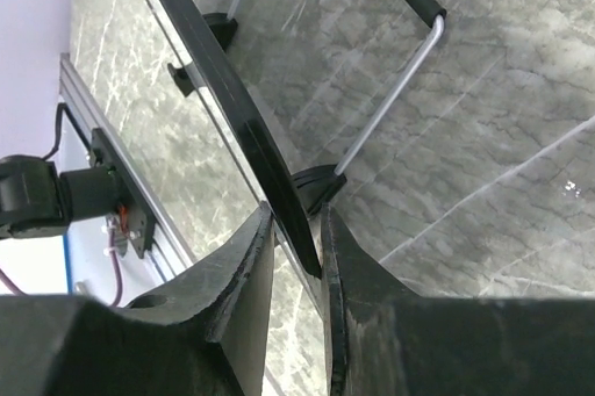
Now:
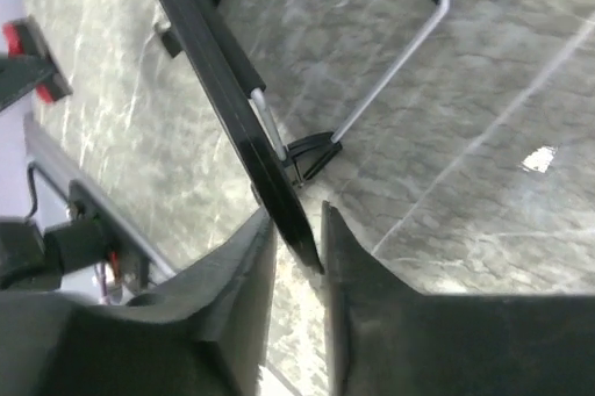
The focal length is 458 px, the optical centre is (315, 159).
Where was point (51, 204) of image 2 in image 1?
[74, 147]
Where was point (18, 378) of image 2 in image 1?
on the gripper
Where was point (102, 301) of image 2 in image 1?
[108, 251]
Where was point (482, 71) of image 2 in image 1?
[534, 91]
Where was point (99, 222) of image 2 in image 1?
[114, 174]
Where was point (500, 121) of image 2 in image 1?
[544, 152]
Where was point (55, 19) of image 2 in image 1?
out of view
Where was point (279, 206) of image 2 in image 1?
moved
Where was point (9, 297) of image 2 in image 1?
on the gripper
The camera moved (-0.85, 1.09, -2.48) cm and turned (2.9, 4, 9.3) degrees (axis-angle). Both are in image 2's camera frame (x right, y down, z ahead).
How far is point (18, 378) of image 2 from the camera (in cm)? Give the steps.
Same point in image 1: it moves with the camera, so can't triangulate
Depth by eye ≈ 3.0 cm
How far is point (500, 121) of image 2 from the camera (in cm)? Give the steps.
Same point in image 1: (544, 152)
Lens distortion: small
Without the rotation = (544, 152) rotated by (-2.9, -4, -9.3) degrees = (503, 142)
Disparity in y = 142 − 121 = 21 px
Pixels from centre = 142 − 159 = -17 px
Depth = (focal length × move down − pixels from centre × move ahead) ÷ disparity = (458 × 1.09 − (-17) × (-2.48)) ÷ 21 = (499.22 − 42.16) ÷ 21 = 457.06 ÷ 21 = 21.8 cm
